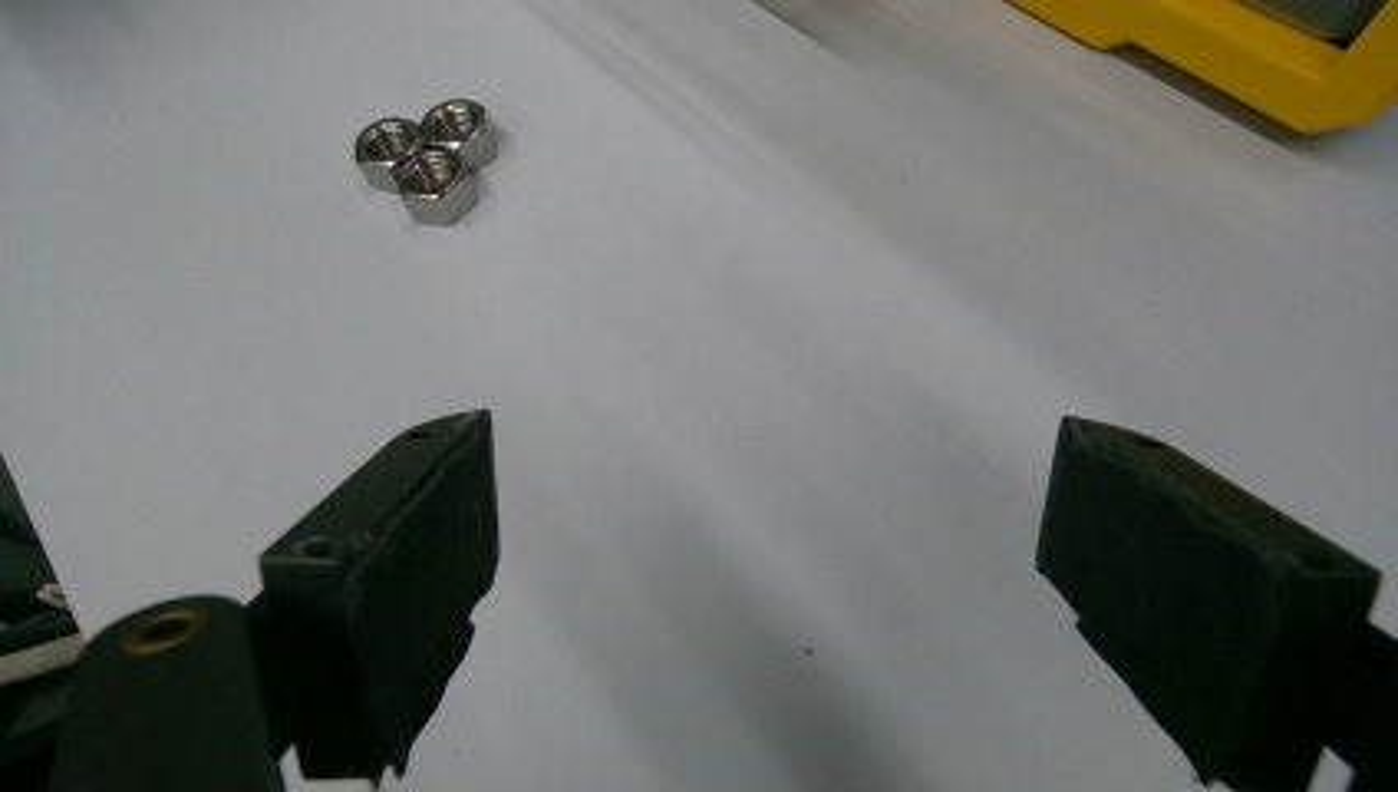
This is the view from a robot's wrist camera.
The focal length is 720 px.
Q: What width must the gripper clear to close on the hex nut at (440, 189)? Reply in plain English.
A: About 2.0 centimetres.
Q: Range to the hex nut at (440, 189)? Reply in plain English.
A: I'd say 22.0 centimetres.
